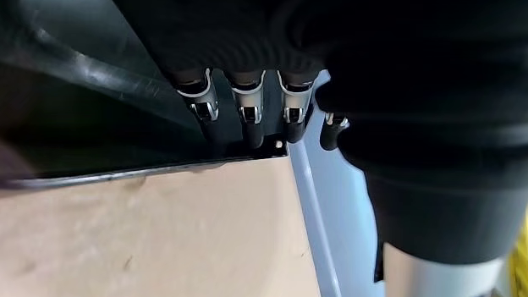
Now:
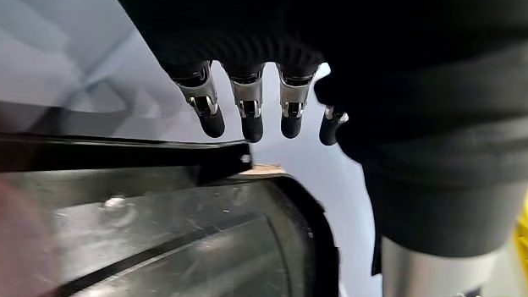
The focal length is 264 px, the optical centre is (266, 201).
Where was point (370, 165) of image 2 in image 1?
on the gripper
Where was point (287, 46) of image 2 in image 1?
on the gripper
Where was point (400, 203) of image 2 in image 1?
on the gripper
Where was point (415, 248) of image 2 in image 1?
on the gripper
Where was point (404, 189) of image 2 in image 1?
on the gripper
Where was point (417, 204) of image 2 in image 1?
on the gripper
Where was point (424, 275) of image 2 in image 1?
on the gripper
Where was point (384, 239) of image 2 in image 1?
on the gripper
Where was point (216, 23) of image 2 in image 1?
on the gripper
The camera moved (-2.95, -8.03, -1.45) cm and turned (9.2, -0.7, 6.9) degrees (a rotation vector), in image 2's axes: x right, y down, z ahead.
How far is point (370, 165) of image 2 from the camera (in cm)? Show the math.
Same point in image 1: it moves with the camera, so can't triangulate
Depth ≈ 6.5 cm
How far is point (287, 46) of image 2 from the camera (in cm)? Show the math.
Same point in image 1: it moves with the camera, so can't triangulate
Depth ≈ 6.7 cm
